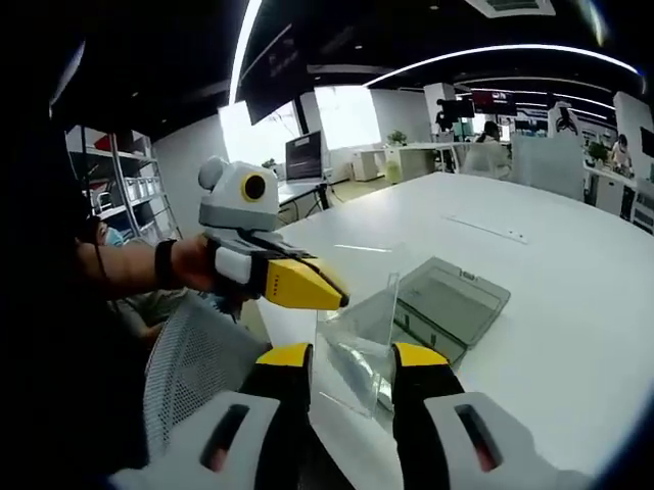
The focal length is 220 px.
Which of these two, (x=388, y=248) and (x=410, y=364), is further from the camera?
(x=388, y=248)

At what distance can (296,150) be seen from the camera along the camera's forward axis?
39.78 inches

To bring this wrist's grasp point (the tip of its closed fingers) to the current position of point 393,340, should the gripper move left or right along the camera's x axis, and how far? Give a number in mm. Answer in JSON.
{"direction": "right", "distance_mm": 59}

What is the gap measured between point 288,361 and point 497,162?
251.6cm

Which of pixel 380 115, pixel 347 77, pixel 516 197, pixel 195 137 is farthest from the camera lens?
pixel 380 115

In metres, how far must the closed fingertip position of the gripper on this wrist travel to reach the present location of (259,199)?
0.151

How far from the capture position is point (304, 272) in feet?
0.408

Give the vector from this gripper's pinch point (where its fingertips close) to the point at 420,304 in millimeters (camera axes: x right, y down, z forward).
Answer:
(101, 27, 175)

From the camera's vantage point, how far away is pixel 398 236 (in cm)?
57.7

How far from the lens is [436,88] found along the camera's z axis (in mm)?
4235

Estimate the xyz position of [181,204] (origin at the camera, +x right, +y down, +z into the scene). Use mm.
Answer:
(-3188, -875, 3226)

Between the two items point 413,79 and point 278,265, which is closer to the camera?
point 278,265

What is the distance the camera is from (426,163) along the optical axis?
408.2cm

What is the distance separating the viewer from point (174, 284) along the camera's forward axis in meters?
0.188

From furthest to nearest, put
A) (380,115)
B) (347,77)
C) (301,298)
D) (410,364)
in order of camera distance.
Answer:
1. (380,115)
2. (347,77)
3. (301,298)
4. (410,364)

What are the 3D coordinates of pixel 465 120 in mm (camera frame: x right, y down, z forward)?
(2313, -2487, 3137)

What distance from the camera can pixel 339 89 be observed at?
4.161 m

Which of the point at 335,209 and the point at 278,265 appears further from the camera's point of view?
the point at 335,209

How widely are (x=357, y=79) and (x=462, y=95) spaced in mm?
3099

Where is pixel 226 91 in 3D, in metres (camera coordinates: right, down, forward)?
(-2.178, -2.897, 2.678)

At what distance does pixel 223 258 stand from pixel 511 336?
0.364 meters

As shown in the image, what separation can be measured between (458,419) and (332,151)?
5102mm

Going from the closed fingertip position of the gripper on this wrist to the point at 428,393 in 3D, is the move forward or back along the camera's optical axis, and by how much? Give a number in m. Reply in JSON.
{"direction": "back", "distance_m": 0.064}

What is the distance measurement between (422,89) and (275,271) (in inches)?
278.72

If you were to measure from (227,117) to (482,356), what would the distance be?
477.7 cm

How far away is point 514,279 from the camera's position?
1.049 feet

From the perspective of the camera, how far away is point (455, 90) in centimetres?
426.2
